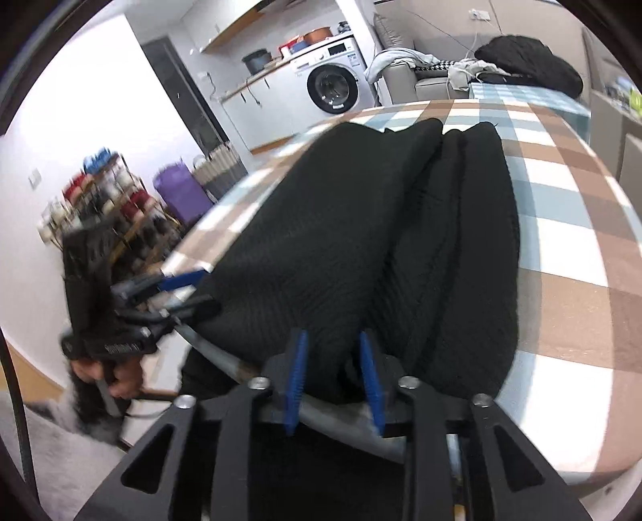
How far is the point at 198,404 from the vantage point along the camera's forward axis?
0.219 feet

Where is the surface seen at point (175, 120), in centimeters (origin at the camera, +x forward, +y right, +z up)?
(155.9, -141.6, 144.0)

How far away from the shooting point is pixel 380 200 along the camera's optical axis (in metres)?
0.183

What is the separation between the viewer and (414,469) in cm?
4.4

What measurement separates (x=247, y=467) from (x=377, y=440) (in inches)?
3.36

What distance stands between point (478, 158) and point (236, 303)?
0.867 ft

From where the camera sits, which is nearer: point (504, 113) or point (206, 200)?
point (504, 113)

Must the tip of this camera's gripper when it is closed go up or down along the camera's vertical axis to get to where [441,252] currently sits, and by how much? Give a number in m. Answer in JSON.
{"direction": "up", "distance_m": 0.053}

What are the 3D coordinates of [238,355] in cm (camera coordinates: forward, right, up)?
(15.5, -6.3, -5.3)

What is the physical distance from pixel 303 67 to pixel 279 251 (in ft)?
8.044

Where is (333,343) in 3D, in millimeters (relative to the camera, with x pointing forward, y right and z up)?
(125, 1, -33)

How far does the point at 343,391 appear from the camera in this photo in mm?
120

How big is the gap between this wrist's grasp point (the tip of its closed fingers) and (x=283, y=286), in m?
0.059

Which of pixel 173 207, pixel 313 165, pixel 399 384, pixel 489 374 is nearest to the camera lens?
pixel 399 384

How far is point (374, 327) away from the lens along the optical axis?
0.134 m

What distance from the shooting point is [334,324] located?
13.2cm

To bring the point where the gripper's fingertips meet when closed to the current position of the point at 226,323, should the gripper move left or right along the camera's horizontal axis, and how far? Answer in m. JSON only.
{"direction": "left", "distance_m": 0.078}

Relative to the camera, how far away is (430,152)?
217mm

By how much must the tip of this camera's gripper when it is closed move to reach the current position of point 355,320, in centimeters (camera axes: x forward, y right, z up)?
(0.0, 1.2, 1.4)

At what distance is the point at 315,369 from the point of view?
121mm

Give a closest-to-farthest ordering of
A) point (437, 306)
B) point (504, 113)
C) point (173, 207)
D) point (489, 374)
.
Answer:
point (489, 374)
point (437, 306)
point (504, 113)
point (173, 207)

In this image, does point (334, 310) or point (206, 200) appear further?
point (206, 200)

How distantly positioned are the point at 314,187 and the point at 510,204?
0.181 m

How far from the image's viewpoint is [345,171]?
238 millimetres

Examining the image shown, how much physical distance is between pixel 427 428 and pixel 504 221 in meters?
0.159

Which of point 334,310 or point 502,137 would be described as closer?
point 334,310

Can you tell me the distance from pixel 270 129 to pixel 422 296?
10.279 ft
